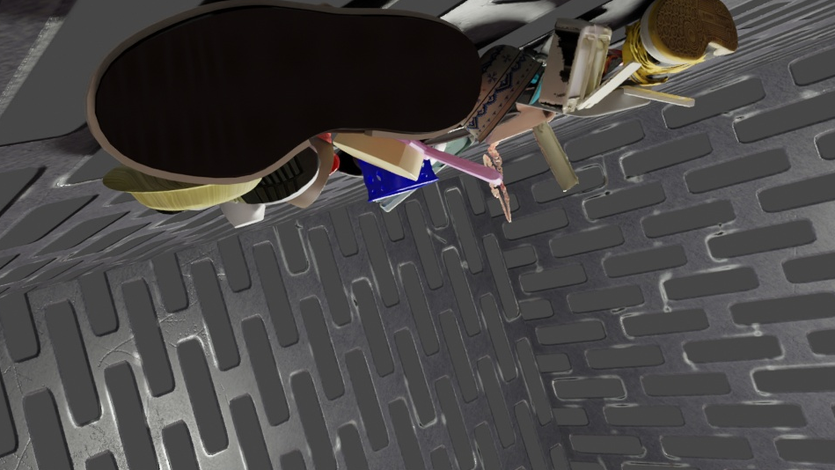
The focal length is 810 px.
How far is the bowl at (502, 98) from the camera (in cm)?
90.8
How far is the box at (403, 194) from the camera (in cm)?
133.1
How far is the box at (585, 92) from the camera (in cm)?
89.0
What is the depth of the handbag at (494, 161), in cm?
126.5
